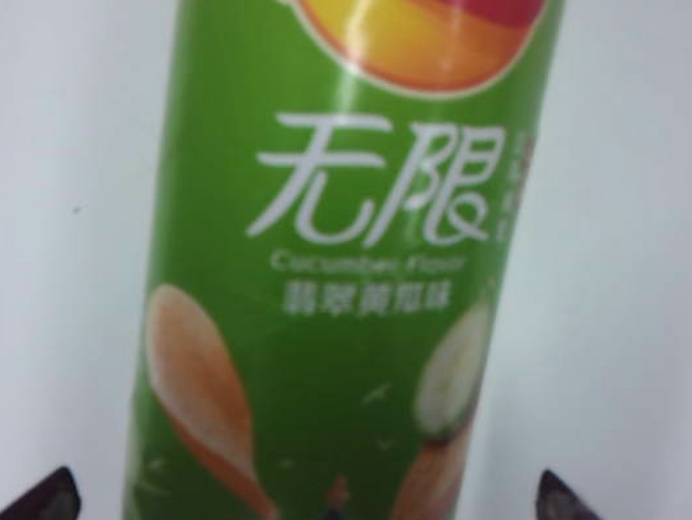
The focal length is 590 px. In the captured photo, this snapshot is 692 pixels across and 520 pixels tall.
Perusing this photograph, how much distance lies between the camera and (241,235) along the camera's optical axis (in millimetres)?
80

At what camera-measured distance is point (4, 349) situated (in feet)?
0.539

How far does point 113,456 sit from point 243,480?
97mm

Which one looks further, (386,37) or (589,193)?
(589,193)

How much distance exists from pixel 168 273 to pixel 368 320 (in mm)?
31

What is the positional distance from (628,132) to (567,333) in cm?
5.0

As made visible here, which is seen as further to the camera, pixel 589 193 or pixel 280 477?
pixel 589 193

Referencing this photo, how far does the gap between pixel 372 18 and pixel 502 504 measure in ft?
0.425

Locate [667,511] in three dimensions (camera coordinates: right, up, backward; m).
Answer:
(0.082, -0.064, -0.150)

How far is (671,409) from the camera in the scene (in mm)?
146

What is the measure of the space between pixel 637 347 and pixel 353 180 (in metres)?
0.103

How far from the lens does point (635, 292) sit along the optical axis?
5.65 inches

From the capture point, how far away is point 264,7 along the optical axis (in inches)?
2.92

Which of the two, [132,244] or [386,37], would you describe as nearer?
[386,37]

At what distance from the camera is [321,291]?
79 mm

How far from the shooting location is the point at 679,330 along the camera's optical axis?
0.144 meters

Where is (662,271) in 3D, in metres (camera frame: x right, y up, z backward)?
(0.076, -0.003, -0.142)

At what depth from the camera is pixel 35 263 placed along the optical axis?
0.160 m

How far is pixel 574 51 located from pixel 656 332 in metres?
0.070

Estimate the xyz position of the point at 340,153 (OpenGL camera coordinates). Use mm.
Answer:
(-1, 14, -76)

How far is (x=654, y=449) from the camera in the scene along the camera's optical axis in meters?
0.148
